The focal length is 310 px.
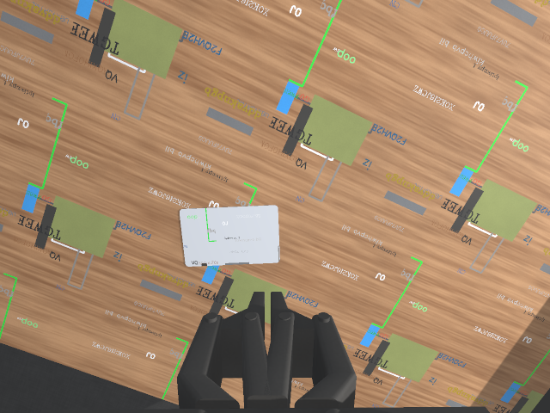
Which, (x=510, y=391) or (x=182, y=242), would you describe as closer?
(x=182, y=242)

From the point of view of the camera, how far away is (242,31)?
240mm

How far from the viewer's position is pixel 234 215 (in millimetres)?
274

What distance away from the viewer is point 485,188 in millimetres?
272

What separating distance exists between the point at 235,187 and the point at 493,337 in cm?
29.1

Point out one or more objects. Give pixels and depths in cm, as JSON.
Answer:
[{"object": "card", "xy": [230, 235], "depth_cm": 27.8}]

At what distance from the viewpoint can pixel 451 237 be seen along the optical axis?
0.282 meters

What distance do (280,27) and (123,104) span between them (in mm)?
138

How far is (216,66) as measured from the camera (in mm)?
246

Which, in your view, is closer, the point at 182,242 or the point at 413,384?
the point at 182,242

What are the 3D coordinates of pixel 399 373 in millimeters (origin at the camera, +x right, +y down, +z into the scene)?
(125, 169, 316)

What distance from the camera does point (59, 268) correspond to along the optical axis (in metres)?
0.284

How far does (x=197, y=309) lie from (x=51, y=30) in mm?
257

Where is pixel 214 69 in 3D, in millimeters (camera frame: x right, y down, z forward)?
(-48, -108, 246)

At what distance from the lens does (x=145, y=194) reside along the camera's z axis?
26.9 centimetres

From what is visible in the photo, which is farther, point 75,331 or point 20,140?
point 75,331

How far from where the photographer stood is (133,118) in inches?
10.00

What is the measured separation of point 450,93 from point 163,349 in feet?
1.132
